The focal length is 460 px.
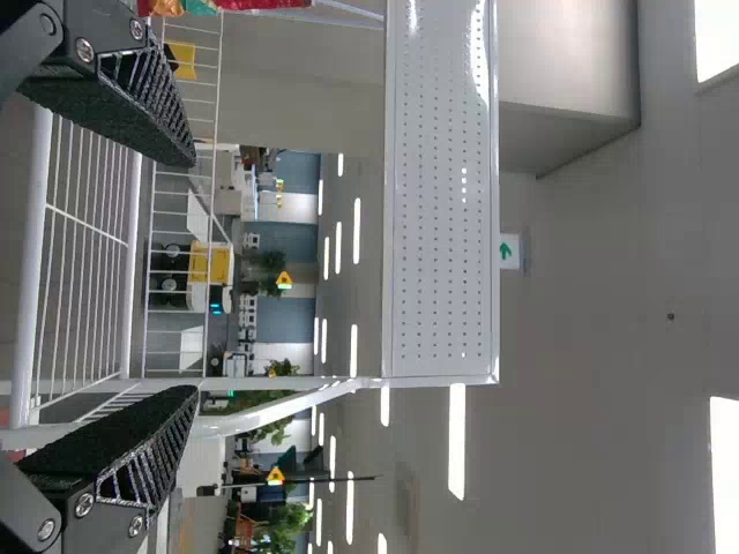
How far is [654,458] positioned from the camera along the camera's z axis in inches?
74.21

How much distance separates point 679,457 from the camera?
1768 millimetres

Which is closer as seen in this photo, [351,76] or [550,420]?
[351,76]

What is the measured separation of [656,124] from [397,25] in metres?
1.722

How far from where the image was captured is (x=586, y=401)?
2.310 metres

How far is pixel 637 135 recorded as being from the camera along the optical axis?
2.037 m

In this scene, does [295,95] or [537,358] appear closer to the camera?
[295,95]

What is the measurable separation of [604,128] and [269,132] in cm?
156.1

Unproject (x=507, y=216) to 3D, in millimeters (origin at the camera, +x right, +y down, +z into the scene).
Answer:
(840, -368, 2882)

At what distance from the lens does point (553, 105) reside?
192.8cm

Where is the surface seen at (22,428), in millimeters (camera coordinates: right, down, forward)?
(-258, 114, 331)

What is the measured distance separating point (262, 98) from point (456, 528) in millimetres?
3570

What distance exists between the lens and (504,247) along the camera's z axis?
2.857 m

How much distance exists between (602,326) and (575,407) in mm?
490

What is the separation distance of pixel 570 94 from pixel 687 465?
1.576 m

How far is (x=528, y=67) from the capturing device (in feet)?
6.293

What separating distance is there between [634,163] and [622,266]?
46.9 centimetres

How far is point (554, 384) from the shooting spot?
2.566 metres

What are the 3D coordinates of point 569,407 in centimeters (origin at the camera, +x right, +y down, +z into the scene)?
(104.6, 72.0, 243.0)

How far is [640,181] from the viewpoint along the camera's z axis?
6.602 ft

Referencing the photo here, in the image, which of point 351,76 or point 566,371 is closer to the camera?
point 351,76
